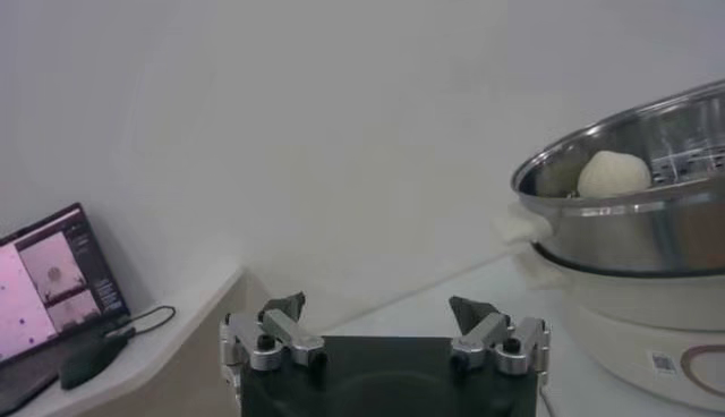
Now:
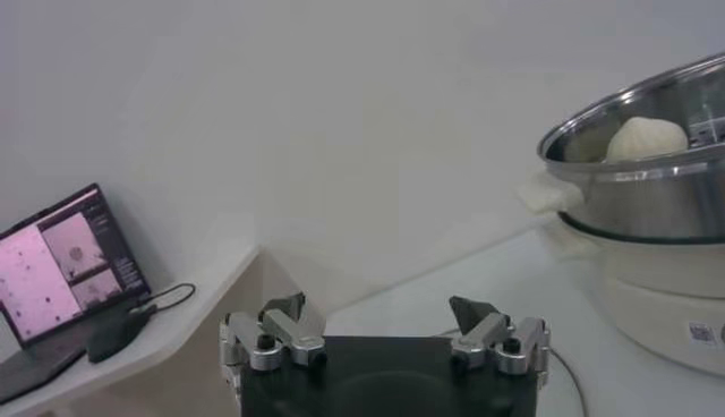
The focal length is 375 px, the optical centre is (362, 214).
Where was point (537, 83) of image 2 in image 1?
[515, 113]
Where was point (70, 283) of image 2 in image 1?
[46, 305]
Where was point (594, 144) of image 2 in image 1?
[564, 176]
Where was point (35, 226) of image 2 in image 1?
[13, 245]
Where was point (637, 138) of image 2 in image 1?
[605, 171]
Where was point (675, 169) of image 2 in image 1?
[636, 206]
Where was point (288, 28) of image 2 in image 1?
[275, 56]
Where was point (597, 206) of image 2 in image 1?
[565, 239]
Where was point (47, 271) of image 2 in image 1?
[22, 291]
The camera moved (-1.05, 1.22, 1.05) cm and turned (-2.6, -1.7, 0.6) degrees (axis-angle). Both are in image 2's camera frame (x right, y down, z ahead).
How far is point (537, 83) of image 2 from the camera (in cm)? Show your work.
In image 1: (515, 113)
Lens distortion: small
Without the rotation = (515, 113) rotated by (2.6, 1.7, -0.6) degrees = (529, 91)
Shift in x = 529 - 537 = -8 px, too small to triangulate
Depth by eye ≈ 66.0 cm
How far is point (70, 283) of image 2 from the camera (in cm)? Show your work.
In image 1: (46, 305)
Lens distortion: small
Without the rotation = (46, 305) rotated by (2.6, 1.7, -0.6) degrees = (68, 288)
Shift in y = 288 - 283 = 5 px, too small to triangulate
Depth by eye ≈ 81.3 cm
